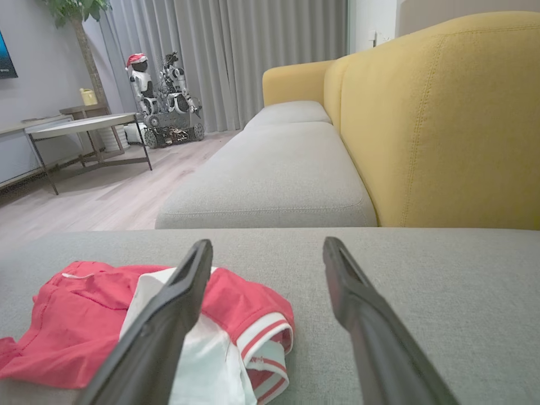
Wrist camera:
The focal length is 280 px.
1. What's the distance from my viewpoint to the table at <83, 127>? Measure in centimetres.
I'd estimate 191.7 cm.
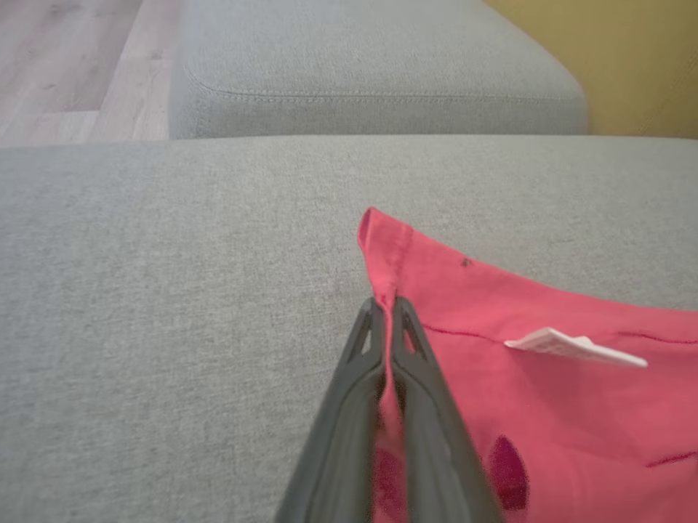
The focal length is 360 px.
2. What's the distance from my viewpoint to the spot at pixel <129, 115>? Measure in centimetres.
I'd estimate 93.5 cm.
